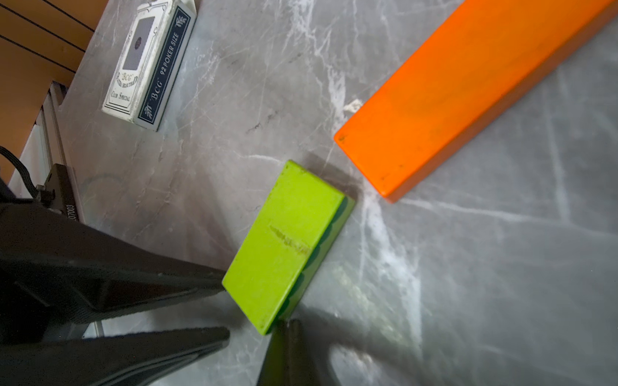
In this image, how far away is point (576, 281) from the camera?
0.068m

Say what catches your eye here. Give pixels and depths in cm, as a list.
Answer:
- card box [150, 59]: 16.9 cm

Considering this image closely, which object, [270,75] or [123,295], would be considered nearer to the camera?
[123,295]

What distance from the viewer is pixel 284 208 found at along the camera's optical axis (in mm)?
96

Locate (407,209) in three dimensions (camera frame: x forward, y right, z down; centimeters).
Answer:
(8.9, 3.3, 0.5)

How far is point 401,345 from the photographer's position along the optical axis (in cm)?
8.2

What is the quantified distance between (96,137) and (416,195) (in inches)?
11.93

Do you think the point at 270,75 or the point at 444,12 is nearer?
the point at 444,12

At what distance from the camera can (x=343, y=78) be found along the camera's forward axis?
4.40 inches

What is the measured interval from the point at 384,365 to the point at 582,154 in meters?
0.079

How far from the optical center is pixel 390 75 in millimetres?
102

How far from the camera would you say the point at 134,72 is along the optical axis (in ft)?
0.582

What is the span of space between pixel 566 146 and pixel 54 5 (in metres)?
0.589

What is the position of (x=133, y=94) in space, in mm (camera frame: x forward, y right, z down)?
(172, -129, -67)

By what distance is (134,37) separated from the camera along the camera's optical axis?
0.190 metres

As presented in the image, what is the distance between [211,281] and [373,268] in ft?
0.232

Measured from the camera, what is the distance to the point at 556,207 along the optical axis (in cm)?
7.2

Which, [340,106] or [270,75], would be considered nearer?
[340,106]
